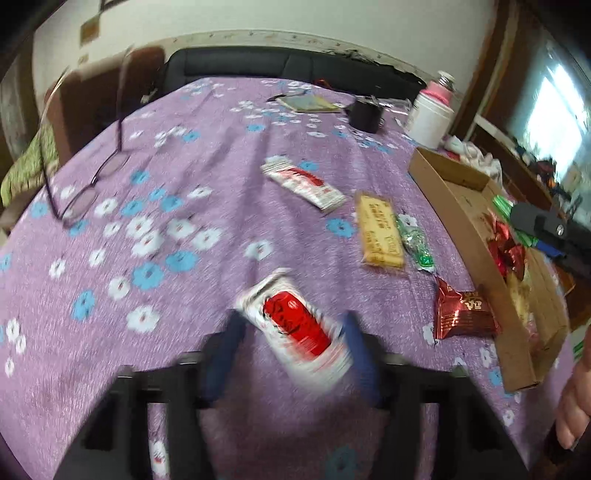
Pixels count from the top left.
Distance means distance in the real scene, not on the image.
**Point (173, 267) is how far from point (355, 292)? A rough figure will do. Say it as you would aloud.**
twelve centimetres

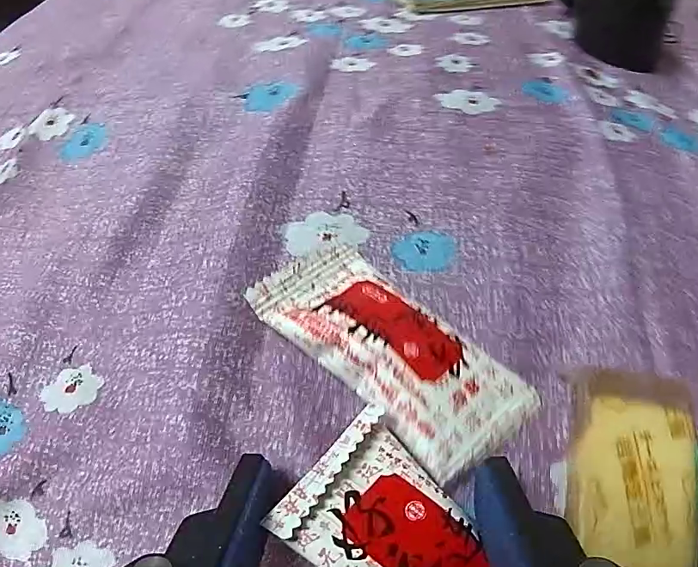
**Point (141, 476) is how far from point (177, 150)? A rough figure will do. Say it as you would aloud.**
thirteen centimetres

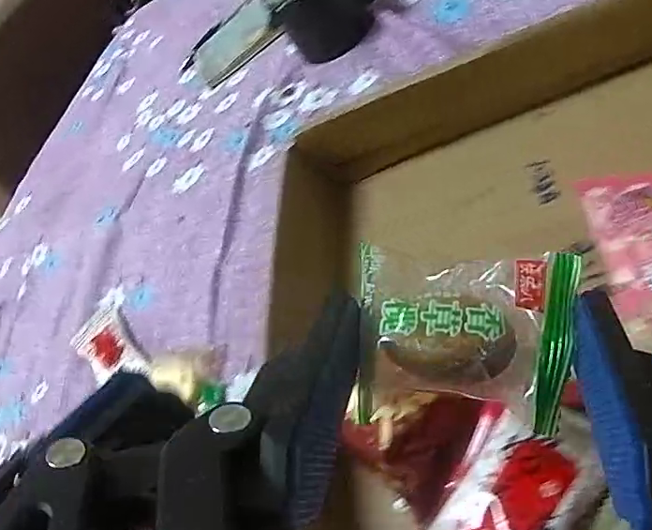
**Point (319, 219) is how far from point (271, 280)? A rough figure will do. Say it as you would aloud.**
five centimetres

